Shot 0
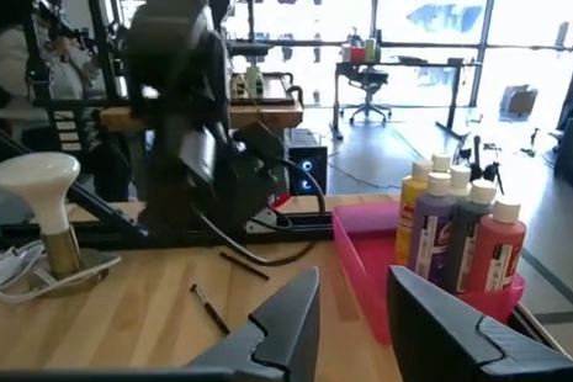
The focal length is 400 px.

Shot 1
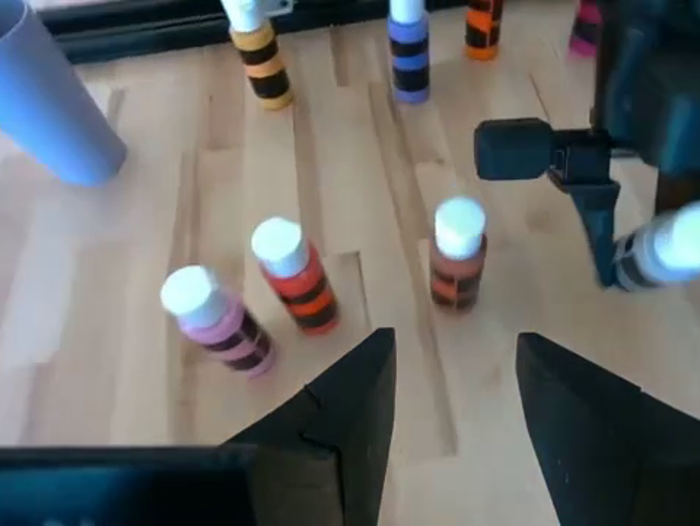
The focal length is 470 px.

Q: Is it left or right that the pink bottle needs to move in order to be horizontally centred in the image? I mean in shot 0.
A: left
